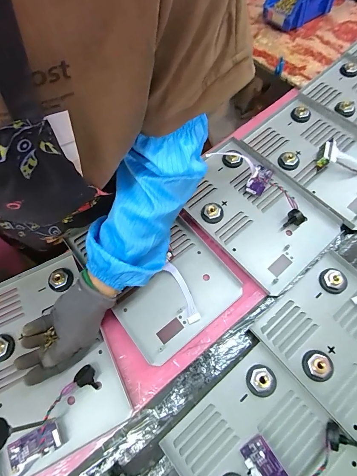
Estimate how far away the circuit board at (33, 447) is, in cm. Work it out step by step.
Endpoints: (9, 464), (58, 427)
True size: about 7.8 cm
Size in the image = sqrt((58 - 9)^2 + (464 - 427)^2) = 61 px
Focal length: about 280 px
Distance from the camera = focal length * true size / size in the image = 280 * 7.8 / 61 = 35.8 cm
